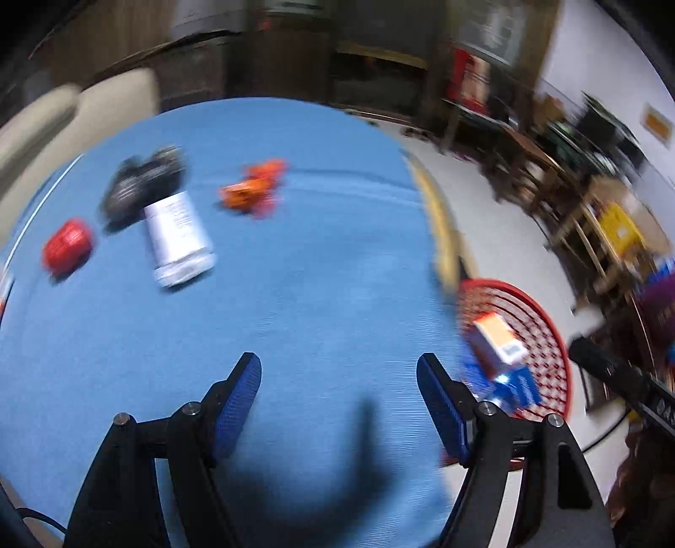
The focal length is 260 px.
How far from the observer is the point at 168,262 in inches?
6.99

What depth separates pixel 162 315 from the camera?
168mm

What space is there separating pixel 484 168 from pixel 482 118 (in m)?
0.447

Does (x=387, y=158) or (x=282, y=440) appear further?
(x=387, y=158)

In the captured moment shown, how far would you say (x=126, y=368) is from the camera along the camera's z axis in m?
0.139

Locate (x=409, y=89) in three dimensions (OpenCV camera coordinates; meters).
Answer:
(0.745, -2.050, 1.999)

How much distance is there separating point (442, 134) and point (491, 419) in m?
2.720

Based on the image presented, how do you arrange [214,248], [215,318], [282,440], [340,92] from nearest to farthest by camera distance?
[282,440], [215,318], [214,248], [340,92]

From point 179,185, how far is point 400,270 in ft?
0.900

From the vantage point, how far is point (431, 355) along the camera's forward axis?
0.105m

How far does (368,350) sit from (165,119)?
0.686 meters

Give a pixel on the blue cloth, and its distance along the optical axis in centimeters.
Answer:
(295,295), 19.2 centimeters

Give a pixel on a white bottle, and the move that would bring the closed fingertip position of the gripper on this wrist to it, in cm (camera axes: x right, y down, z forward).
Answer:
[179, 238], offset (-13.6, -7.9, 6.3)

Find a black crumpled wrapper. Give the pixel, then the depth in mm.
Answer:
(141,186), 207 mm

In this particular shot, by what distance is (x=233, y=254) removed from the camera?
8.20 inches

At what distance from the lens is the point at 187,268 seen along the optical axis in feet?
0.584

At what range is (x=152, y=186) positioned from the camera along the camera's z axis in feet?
0.713

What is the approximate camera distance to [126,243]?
0.204 m

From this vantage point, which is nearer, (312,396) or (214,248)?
(312,396)

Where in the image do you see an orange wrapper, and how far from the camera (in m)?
[253,190], 0.227 m

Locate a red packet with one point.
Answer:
(68, 247)

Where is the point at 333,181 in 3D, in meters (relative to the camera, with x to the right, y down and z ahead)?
(-0.003, -0.125, 0.284)
